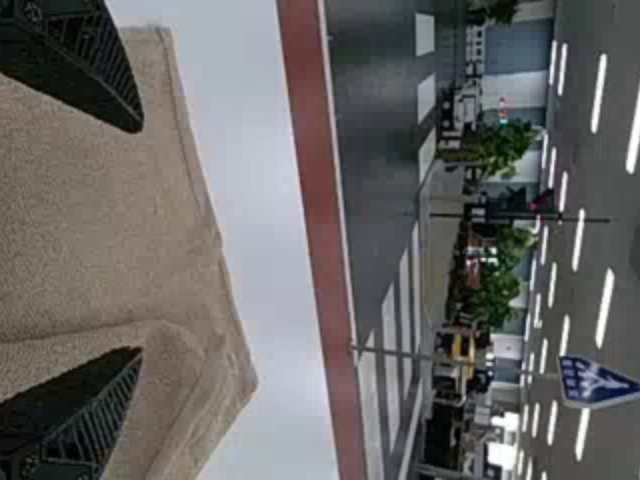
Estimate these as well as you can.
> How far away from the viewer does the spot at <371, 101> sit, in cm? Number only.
398.0
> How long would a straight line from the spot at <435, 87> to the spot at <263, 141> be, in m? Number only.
8.097
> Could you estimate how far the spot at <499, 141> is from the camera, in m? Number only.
8.554
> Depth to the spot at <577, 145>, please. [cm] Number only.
887.0
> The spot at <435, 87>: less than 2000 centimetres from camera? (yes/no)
yes
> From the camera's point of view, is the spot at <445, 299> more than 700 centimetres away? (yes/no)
yes
